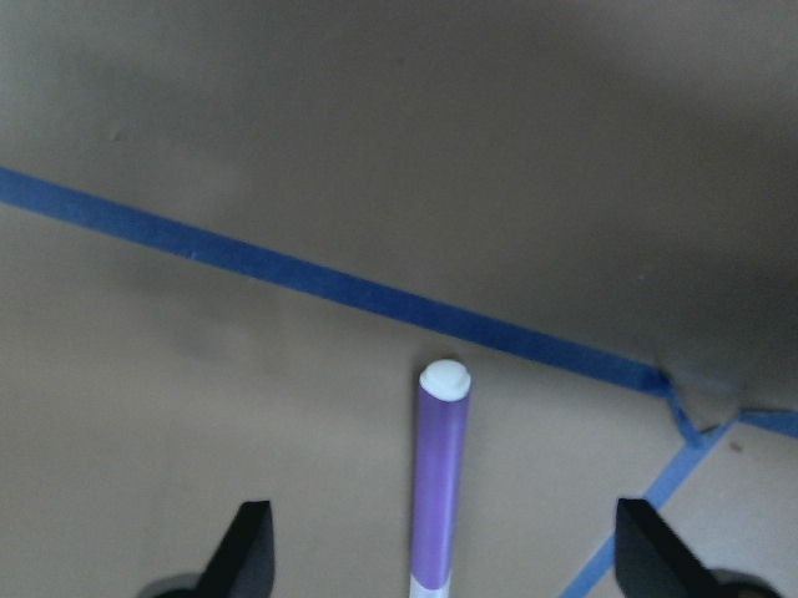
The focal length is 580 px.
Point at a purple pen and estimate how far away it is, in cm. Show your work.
Location: (444, 391)
Edge pixels: (415, 477), (458, 481)
Apparent size = √((458 − 415)² + (481 − 477)²) = 43 px
Physical size ≈ 1.4 cm
Depth = focal length × physical size / apparent size = 580 × 1.4 / 43 = 18.9 cm
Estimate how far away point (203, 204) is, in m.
0.151
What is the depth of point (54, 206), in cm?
15.0
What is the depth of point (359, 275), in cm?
16.3
